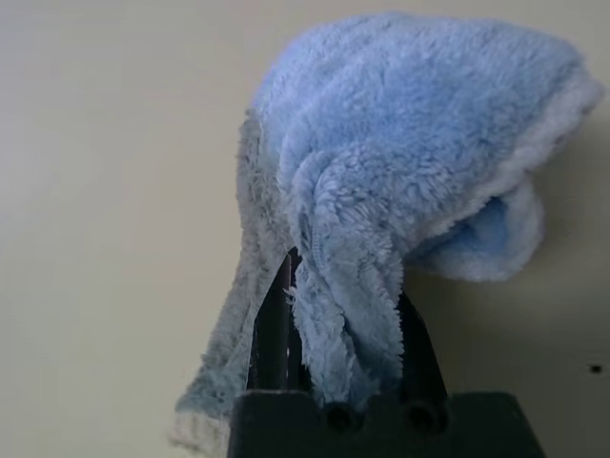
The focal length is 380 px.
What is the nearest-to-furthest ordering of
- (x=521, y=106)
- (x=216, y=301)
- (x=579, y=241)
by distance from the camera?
1. (x=521, y=106)
2. (x=579, y=241)
3. (x=216, y=301)

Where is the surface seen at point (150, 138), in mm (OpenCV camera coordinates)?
(-84, -51, 211)

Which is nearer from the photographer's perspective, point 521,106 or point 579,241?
point 521,106

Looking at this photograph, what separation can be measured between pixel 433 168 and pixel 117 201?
0.180 meters

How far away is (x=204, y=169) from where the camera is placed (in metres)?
0.186

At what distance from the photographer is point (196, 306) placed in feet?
0.546

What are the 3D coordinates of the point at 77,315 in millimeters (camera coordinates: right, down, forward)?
(-119, 46, 199)

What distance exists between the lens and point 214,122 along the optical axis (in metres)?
0.191

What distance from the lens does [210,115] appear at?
0.194 m

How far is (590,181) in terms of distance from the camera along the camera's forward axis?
0.121 m

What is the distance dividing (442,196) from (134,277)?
157 millimetres

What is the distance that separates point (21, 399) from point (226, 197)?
0.526ft

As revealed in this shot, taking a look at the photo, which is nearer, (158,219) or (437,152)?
(437,152)

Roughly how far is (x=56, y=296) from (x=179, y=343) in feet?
0.320

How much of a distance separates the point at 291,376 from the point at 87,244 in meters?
0.182

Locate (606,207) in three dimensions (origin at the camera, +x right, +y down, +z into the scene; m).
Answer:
(0.097, -0.007, 0.118)

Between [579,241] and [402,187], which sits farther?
[579,241]

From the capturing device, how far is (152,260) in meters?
0.186

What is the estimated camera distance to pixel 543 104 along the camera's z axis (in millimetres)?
85

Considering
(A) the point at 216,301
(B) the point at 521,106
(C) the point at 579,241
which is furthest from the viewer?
(A) the point at 216,301

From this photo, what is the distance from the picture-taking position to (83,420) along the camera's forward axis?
0.585 feet

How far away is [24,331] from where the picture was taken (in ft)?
0.707
